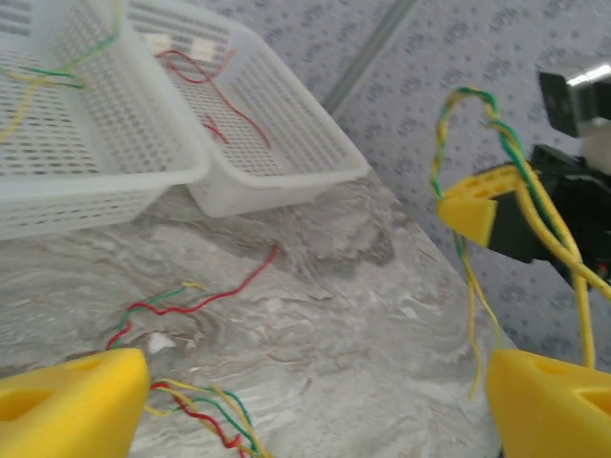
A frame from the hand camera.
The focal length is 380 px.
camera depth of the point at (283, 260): 47 centimetres.
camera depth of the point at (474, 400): 51 centimetres.
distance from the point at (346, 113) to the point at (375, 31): 19 centimetres.
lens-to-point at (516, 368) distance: 8 centimetres.
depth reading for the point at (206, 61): 61 centimetres.
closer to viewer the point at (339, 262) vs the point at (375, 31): The point at (339, 262).
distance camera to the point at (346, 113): 92 centimetres.
